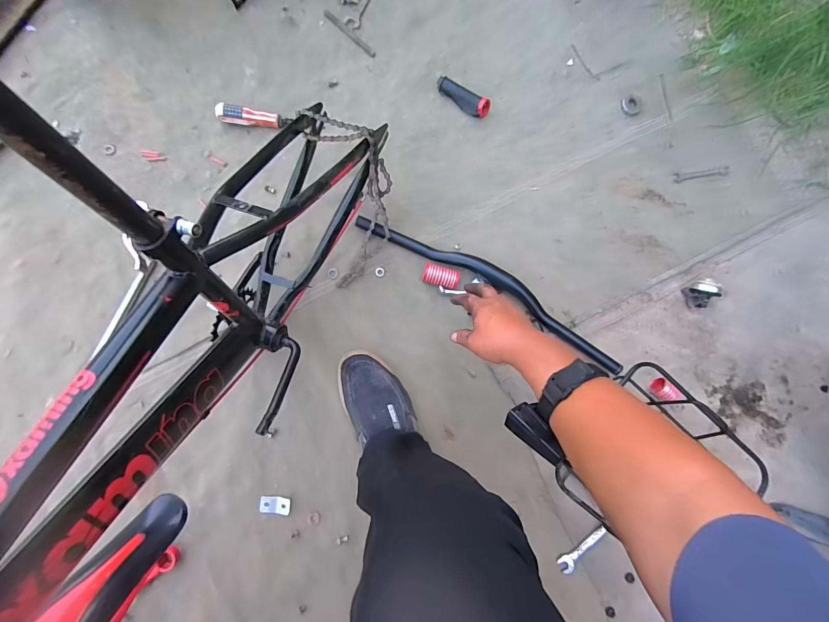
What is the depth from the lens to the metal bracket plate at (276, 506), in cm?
60.4
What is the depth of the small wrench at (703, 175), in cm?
73.3
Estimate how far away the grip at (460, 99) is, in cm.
71.1
